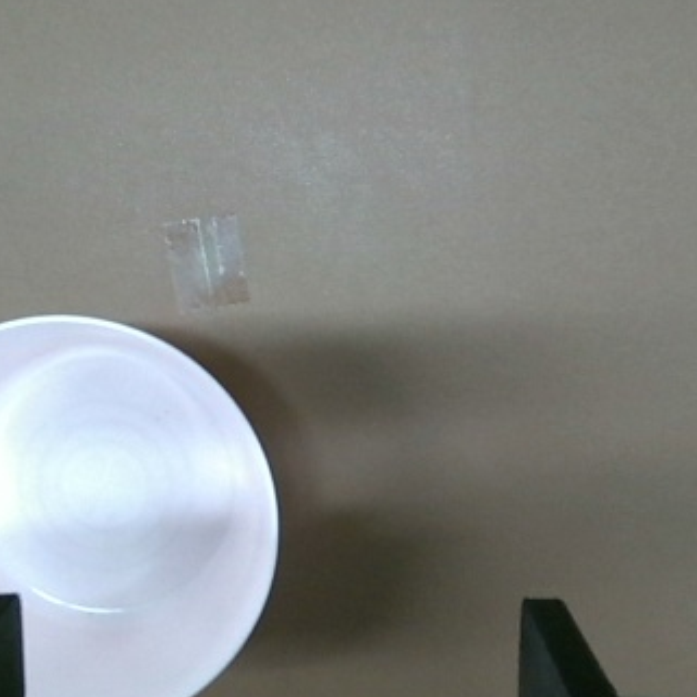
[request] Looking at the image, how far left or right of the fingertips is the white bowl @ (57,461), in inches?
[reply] Just about 3.1 in to the left.
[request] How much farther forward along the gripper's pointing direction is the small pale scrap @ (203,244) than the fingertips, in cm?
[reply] 11.7 cm ahead.
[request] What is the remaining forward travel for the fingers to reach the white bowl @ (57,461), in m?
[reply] It's 0.111 m.
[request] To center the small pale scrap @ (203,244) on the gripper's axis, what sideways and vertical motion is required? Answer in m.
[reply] It's 0.031 m to the left and 0.069 m up in the gripper's frame.
